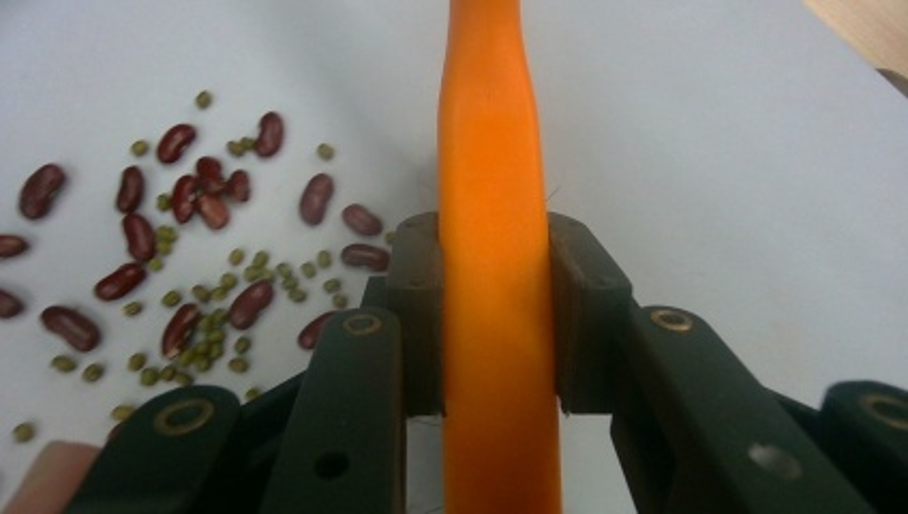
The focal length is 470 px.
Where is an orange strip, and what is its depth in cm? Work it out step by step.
Position in the image: (502, 465)
Endpoints: (443, 259), (546, 255)
Apparent size = √((546 − 443)² + (259 − 255)²) = 103 px
True size ≈ 2.0 cm
Distance = focal length × true size ÷ apparent size = 470 × 2.0 ÷ 103 = 9.1 cm
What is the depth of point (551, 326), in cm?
8.9
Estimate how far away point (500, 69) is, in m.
0.086
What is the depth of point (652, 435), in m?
0.068
